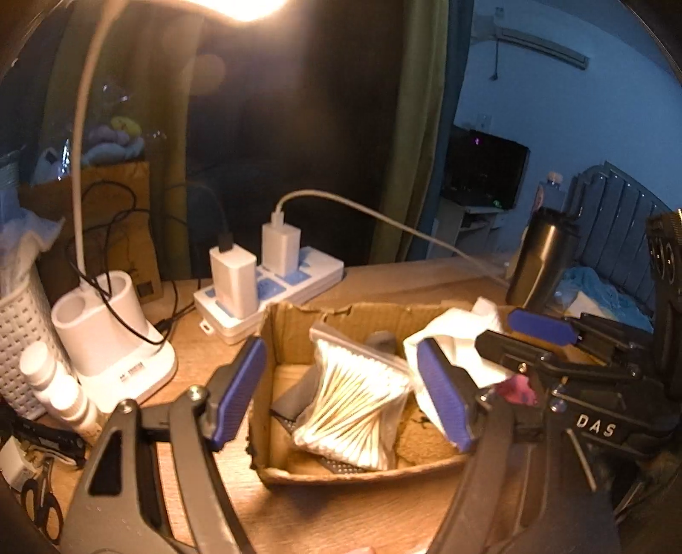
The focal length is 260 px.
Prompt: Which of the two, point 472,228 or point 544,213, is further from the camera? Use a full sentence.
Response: Of the pair point 472,228 and point 544,213, the one farther out is point 472,228.

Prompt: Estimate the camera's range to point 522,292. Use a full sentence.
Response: The distance between the camera and point 522,292 comes out to 32.2 centimeters.

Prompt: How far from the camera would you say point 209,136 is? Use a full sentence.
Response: Seen from the camera, point 209,136 lies at a depth of 47.2 centimeters.

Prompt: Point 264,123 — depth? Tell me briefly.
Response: The camera is separated from point 264,123 by 55.3 centimeters.

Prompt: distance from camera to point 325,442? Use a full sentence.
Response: As far as I can tell, point 325,442 is 13.4 centimeters from the camera.

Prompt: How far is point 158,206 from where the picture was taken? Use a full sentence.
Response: Relative to the camera, point 158,206 sits at a depth of 29.0 centimeters.

